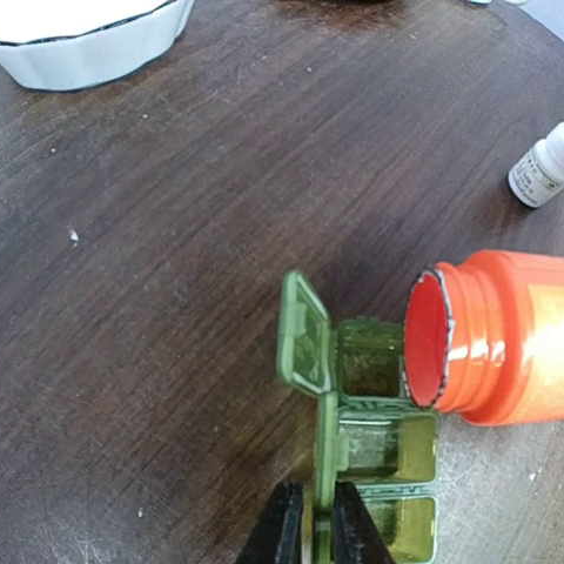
> Suppose a lens blur is added that grows stronger with distance from the camera. Which of the orange bottle at [517, 337] or the small white bottle at [551, 165] would be more blurred?
the small white bottle
> If you swept your eyes down from the top edge of the picture, which of the orange bottle at [517, 337] or the small white bottle at [551, 165] would you come to first?
the small white bottle
> Suppose the lens faces south horizontally: is the small white bottle at [551, 165] more to the west or east of the image centre?
west
